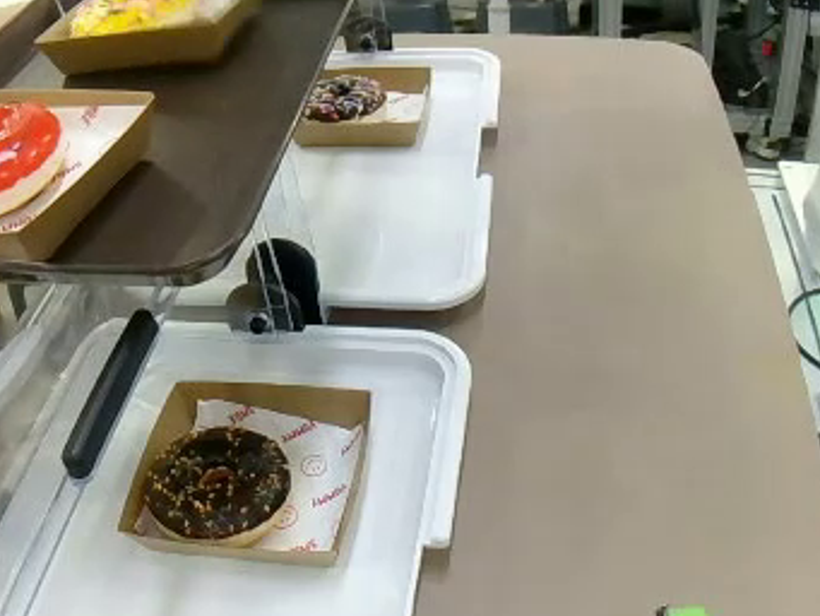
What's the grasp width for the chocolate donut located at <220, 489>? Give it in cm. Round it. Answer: About 9cm across.
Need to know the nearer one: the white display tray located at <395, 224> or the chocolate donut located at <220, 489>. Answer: The closer one is the chocolate donut.
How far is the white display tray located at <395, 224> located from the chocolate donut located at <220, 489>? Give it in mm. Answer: ~316mm
